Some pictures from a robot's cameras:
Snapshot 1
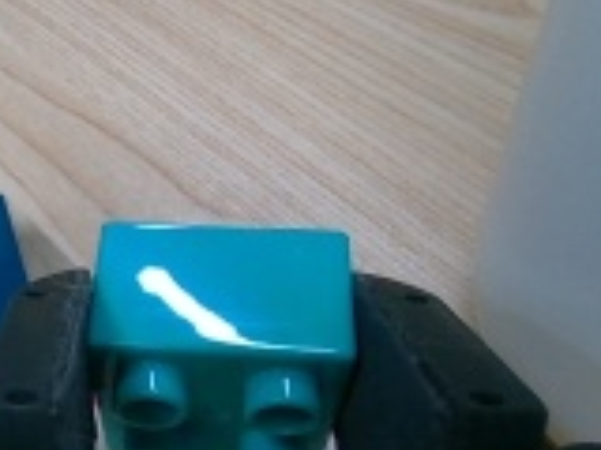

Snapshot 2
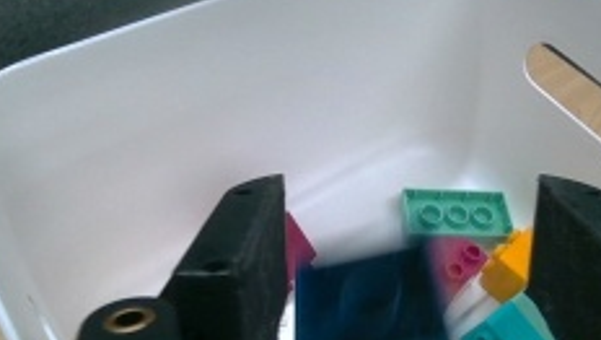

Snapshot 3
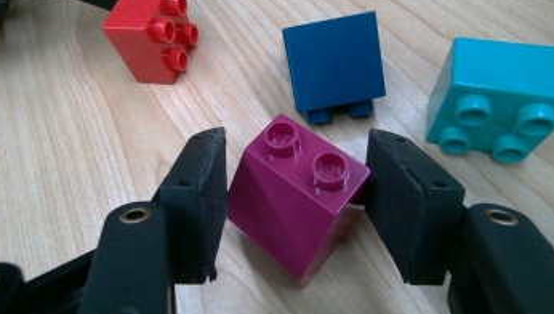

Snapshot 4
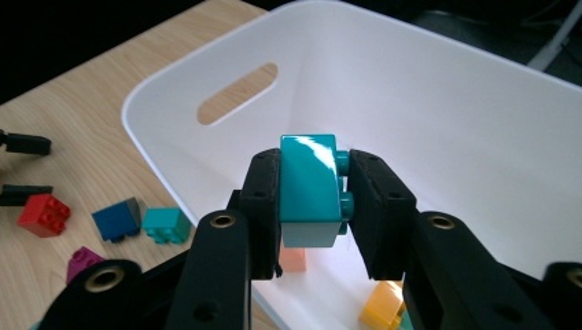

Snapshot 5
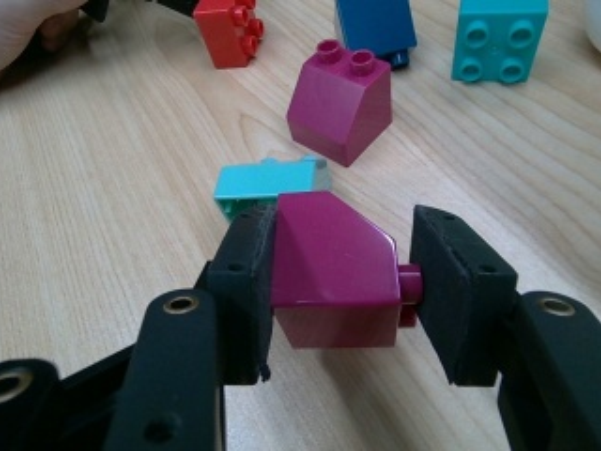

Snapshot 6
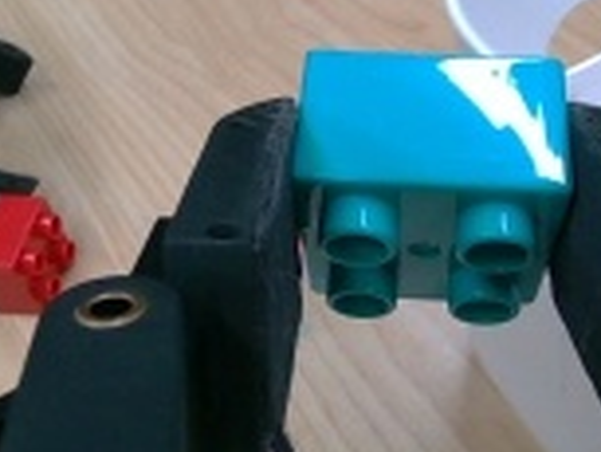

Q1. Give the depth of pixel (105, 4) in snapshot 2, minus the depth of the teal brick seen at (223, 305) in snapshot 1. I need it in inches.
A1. 54.2

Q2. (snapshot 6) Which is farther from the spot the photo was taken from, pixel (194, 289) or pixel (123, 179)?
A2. pixel (123, 179)

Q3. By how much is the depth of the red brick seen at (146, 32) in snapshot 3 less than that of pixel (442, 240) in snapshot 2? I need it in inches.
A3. 7.0

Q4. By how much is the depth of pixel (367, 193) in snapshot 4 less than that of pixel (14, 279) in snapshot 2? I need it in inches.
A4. 3.4

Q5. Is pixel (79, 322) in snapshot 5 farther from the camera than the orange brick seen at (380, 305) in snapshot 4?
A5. No.

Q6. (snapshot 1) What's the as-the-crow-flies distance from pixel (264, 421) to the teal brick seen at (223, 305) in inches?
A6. 0.6

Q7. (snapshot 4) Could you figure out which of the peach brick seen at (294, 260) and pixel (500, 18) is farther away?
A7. pixel (500, 18)

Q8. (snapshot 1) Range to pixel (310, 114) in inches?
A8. 7.2

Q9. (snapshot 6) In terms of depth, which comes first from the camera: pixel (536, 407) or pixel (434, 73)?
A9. pixel (434, 73)

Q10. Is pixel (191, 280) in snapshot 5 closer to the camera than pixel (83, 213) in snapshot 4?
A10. Yes.

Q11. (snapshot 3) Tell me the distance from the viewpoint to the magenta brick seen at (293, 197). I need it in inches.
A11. 3.1

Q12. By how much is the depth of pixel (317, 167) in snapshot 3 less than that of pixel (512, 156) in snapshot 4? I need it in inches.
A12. 4.6

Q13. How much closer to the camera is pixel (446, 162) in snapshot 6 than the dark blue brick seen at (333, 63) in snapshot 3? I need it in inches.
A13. 0.8

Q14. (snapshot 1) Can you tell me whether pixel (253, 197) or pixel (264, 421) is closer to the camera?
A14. pixel (264, 421)

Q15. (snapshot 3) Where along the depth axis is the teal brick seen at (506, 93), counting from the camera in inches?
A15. 3.7

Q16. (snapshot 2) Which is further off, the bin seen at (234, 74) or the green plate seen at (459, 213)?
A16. green plate

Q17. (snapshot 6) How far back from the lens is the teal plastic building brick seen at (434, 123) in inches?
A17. 3.9

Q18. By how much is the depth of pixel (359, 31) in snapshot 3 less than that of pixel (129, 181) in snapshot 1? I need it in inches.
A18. 2.1

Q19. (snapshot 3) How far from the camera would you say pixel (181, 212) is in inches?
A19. 2.8

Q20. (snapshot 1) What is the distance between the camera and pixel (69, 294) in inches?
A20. 3.7

